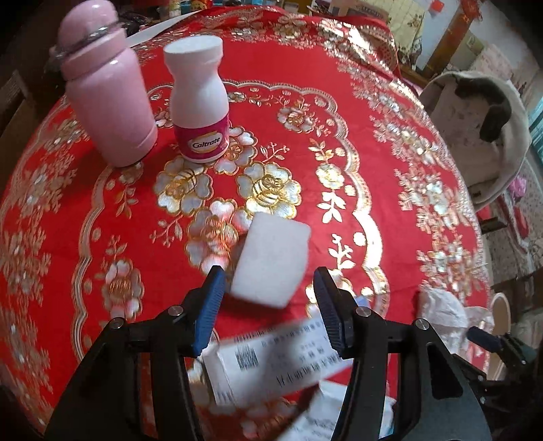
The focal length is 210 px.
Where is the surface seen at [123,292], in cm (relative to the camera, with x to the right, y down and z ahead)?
(-11.3, 5.5, 12.7)

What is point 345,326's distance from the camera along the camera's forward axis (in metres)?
0.072

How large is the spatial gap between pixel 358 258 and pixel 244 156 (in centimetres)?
13.9

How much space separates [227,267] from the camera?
0.488 ft

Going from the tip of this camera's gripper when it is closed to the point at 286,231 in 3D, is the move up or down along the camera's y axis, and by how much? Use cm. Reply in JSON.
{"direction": "up", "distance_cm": 2.8}

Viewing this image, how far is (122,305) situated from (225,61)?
14.75 inches

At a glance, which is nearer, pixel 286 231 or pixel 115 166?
pixel 286 231

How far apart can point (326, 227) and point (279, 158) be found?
0.261 feet

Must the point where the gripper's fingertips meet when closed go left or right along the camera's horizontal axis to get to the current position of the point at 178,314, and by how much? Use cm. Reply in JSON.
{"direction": "left", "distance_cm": 3.7}

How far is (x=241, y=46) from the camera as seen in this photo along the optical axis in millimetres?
313

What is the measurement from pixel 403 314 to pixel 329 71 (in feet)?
1.318

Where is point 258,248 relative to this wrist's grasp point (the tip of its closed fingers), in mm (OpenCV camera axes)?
(-6, -19, -3)

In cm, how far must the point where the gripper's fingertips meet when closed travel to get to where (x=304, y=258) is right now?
2.6

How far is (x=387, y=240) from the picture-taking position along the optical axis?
177mm

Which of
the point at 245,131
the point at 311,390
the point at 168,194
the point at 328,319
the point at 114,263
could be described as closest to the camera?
the point at 328,319

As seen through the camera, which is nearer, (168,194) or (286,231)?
(286,231)

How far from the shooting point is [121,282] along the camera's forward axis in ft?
0.427

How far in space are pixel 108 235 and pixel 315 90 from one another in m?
0.318

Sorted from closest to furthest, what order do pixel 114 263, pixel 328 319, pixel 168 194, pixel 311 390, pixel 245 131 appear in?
pixel 328 319, pixel 311 390, pixel 114 263, pixel 168 194, pixel 245 131

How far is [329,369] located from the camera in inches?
4.34

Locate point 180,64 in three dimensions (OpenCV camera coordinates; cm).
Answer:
(-5.5, -9.8, 9.4)

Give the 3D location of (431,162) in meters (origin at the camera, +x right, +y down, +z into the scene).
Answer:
(0.258, -0.094, 0.247)

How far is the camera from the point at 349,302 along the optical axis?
0.085m

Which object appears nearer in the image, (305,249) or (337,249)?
(305,249)

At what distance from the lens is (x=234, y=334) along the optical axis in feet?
0.428

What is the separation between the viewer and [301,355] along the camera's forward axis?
113mm

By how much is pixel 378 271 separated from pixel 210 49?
0.213 meters
